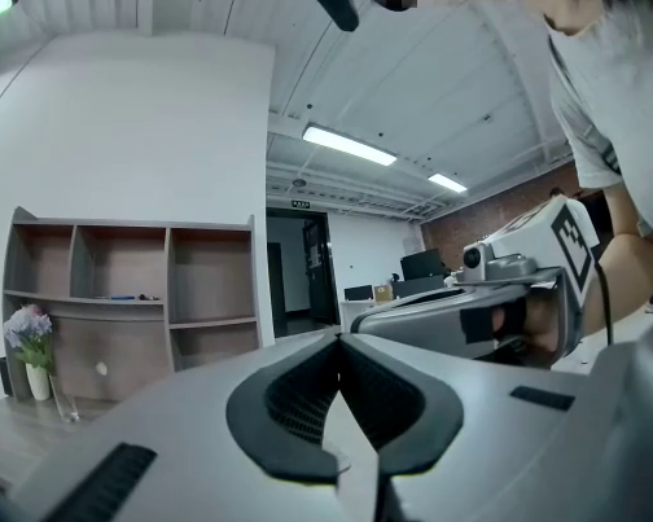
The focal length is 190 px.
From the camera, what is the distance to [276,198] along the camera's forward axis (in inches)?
131.31

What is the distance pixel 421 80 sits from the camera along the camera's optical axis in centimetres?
138.6

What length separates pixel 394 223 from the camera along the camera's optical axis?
15.801ft

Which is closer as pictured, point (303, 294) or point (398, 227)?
point (303, 294)

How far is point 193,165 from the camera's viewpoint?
2.207ft

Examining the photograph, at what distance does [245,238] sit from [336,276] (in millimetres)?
3217

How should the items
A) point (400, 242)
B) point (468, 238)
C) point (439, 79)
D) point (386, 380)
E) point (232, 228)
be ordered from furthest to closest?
point (400, 242), point (468, 238), point (439, 79), point (232, 228), point (386, 380)

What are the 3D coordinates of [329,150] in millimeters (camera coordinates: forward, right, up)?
(2393, 32, 1484)

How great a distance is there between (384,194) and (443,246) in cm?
203.7

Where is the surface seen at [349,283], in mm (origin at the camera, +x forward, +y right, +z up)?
(3899, 452, -447)

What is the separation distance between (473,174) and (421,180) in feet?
4.325

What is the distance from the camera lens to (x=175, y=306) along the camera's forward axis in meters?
0.527

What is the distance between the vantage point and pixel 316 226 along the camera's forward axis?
4156mm

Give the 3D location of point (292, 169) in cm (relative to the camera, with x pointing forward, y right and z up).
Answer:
(254.9, -49.4, 128.5)

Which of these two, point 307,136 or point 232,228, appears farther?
point 307,136

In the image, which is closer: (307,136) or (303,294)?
(307,136)

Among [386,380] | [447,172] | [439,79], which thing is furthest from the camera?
[447,172]

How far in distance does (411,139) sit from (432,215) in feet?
8.655

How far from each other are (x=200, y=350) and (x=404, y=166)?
333.5 centimetres

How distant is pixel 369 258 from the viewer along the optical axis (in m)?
4.224

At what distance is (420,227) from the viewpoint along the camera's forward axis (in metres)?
4.680

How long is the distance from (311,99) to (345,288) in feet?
10.436

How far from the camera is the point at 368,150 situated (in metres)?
1.915
